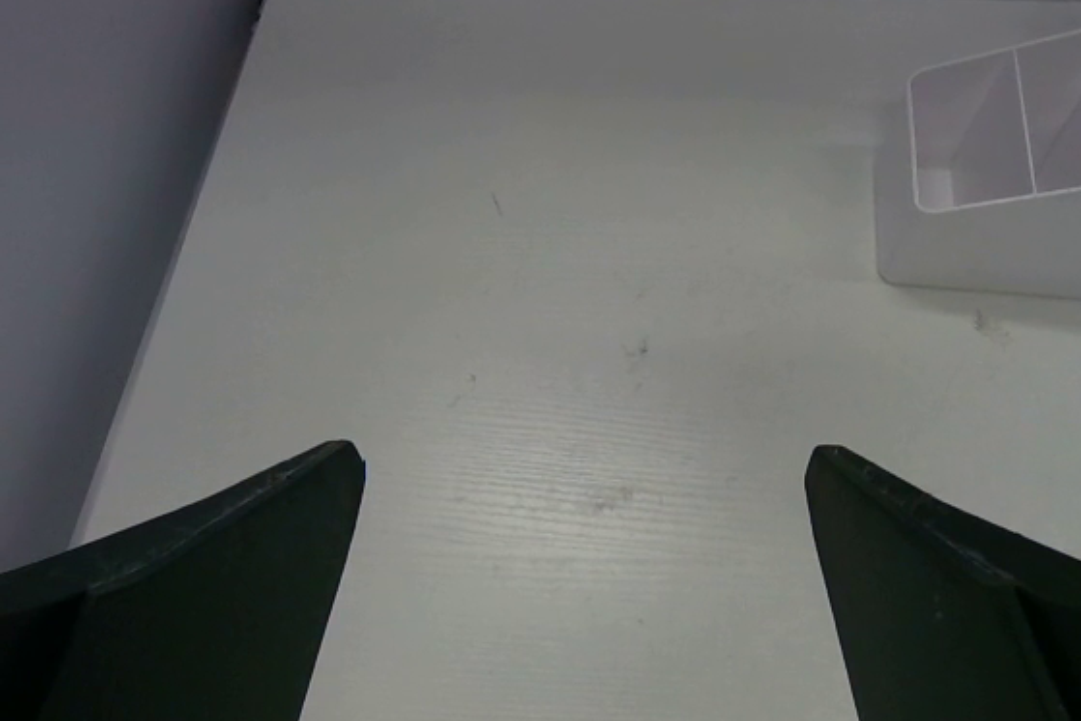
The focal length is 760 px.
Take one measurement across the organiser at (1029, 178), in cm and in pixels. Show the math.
True size: about 13.7 cm
Edge pixels: (1016, 47), (1076, 295)
Size in the image = sqrt((1076 - 1016)^2 + (295 - 47)^2) = 255 px
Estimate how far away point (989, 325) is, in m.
0.421
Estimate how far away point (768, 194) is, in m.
0.463
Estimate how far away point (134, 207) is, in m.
0.465
